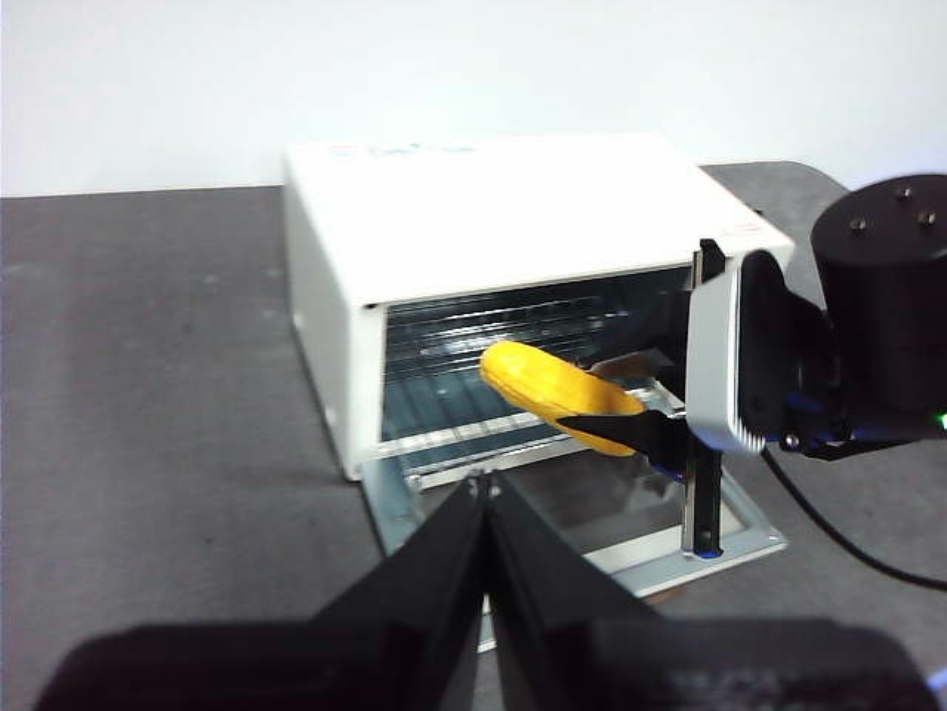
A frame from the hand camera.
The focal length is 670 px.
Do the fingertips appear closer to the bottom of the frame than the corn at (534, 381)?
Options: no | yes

yes

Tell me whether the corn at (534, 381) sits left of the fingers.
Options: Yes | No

No

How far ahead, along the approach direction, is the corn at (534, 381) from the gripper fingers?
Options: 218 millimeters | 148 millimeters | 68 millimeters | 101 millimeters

218 millimeters

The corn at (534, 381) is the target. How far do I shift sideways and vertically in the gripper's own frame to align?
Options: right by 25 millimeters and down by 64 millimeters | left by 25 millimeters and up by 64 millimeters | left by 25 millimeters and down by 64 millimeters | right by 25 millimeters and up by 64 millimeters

right by 25 millimeters and down by 64 millimeters

